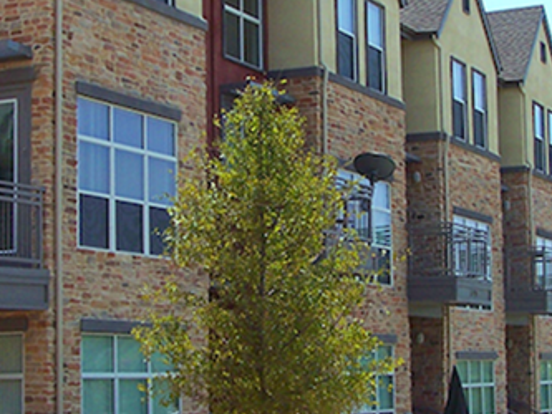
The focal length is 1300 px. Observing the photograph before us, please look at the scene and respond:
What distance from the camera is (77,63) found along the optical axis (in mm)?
19802

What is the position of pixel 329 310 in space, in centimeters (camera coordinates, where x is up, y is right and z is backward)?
(-119, 61, -1493)

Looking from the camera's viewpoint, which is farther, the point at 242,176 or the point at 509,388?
the point at 509,388

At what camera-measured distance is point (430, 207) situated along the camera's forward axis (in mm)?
31401

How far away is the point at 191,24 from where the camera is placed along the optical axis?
73.5 feet

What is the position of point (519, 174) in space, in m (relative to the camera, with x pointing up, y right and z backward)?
(0.94, 7.04, -37.27)

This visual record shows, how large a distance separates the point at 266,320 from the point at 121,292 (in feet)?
19.8

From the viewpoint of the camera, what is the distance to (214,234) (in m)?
15.2

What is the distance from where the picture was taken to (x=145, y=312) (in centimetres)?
2062

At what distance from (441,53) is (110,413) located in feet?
52.1

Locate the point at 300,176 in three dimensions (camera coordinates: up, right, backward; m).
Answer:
(0.36, 0.29, -15.07)

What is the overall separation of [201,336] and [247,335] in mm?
6594

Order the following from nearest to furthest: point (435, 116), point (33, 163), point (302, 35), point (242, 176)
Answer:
point (242, 176)
point (33, 163)
point (302, 35)
point (435, 116)

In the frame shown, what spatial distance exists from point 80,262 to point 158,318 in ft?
14.1

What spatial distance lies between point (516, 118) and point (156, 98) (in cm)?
1845

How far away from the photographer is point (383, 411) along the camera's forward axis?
28.2 meters

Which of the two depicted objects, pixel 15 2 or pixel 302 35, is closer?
pixel 15 2

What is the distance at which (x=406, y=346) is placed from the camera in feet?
95.5

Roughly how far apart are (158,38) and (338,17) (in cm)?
696

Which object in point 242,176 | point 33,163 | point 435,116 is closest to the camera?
point 242,176

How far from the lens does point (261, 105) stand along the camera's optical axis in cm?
1537

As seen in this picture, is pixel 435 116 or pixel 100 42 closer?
pixel 100 42

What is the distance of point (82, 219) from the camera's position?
19.8 meters
